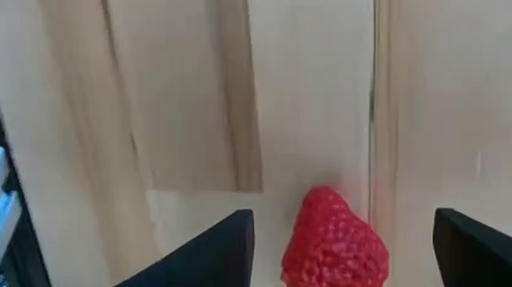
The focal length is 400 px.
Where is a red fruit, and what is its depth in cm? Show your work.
Pixel: (335, 261)
Edges: (289, 242), (382, 242)
Apparent size = 382 - 289 = 93 px
Actual size ≈ 2.8 cm
Distance = focal length × actual size / apparent size = 400 × 2.8 / 93 = 12.0 cm
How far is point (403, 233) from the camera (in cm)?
14.0
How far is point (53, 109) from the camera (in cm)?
14.4
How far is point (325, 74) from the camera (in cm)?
12.5
